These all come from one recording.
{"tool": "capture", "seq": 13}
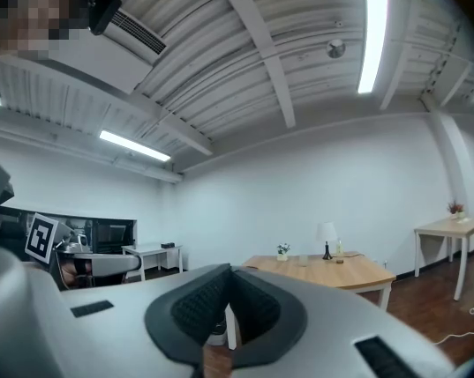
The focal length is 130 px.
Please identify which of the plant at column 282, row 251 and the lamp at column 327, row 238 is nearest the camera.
The lamp.
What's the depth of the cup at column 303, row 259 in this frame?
Approximately 0.88m.
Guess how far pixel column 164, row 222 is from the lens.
Approximately 2.60m.
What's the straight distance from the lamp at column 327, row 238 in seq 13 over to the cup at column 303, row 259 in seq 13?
Approximately 0.24m.
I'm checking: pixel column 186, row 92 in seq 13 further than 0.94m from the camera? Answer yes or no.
Yes.
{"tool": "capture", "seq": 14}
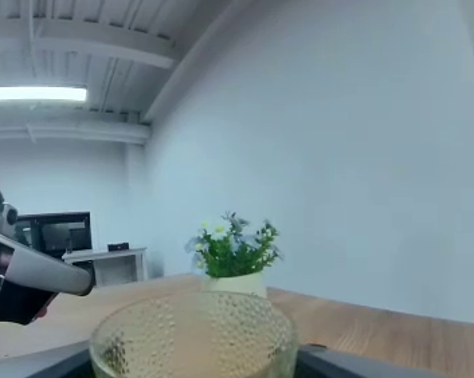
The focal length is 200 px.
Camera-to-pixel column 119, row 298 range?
Approximately 0.35m.
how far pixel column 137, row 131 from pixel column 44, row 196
Approximately 1.43m.
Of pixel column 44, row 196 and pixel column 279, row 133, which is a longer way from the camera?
Pixel column 44, row 196.
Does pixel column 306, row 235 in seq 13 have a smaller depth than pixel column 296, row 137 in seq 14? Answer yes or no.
No.
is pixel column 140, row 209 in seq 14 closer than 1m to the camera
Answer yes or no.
No.
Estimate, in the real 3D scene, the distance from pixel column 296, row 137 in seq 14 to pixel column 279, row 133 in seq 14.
Approximately 0.09m.
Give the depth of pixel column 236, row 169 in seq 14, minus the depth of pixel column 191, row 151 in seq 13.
-1.38m.
